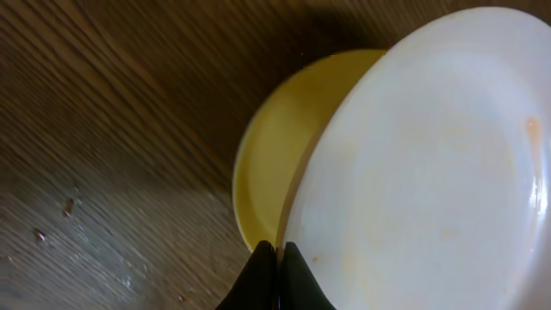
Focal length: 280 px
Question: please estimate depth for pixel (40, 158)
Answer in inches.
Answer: 6.9

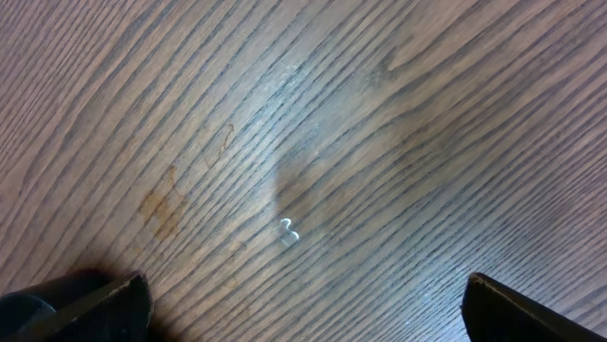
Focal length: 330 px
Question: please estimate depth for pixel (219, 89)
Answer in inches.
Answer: 7.3

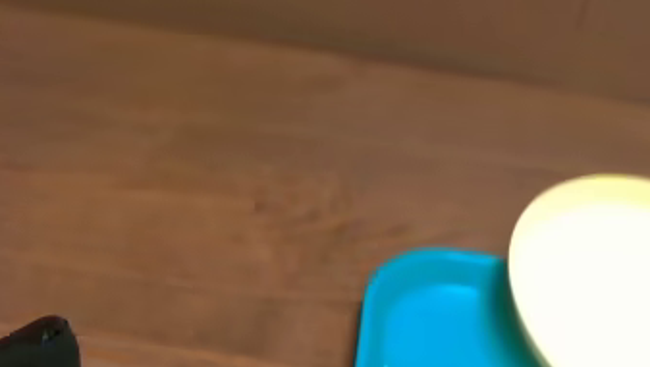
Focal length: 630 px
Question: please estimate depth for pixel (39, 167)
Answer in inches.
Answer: 16.5

